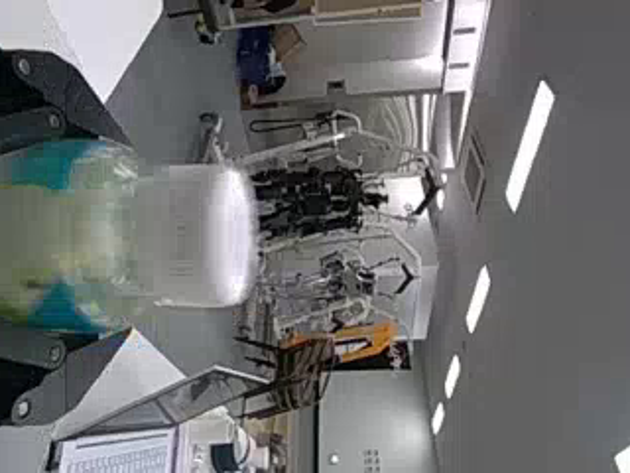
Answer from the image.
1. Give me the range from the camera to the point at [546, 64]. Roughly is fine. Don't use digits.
Three hundred twenty-six centimetres
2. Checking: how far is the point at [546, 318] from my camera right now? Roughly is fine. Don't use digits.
Three hundred forty-nine centimetres
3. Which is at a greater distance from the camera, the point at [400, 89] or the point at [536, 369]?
The point at [400, 89]
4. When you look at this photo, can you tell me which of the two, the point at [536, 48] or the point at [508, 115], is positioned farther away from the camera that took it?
The point at [508, 115]
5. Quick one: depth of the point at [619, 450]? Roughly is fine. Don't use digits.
Two hundred sixty-seven centimetres
